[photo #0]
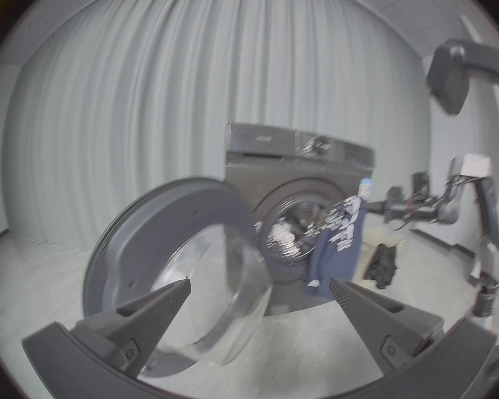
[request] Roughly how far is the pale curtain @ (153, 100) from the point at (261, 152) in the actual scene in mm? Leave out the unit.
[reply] 850
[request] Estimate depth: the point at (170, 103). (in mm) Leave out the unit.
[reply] 759
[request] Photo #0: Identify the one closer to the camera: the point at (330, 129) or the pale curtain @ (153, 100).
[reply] pale curtain @ (153, 100)
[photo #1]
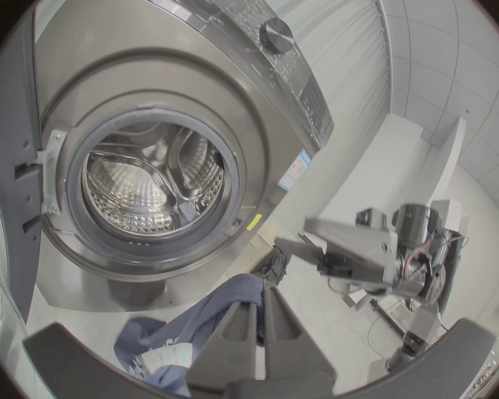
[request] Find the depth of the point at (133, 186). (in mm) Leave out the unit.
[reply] 432
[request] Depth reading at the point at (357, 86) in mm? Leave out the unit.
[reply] 1042
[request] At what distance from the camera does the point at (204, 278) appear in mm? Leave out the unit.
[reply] 443
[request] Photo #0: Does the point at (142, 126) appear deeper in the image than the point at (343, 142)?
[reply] yes
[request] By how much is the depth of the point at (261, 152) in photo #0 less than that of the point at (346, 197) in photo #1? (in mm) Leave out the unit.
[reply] 1674
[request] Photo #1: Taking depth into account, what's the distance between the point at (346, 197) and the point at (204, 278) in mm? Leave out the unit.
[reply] 2395
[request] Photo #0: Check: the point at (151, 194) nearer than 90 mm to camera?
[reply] no
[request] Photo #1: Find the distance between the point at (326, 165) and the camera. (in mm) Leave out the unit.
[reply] 1521
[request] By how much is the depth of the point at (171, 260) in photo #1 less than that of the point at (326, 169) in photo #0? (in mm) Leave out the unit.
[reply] 144
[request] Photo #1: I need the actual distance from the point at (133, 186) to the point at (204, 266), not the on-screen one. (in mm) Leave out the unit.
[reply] 362
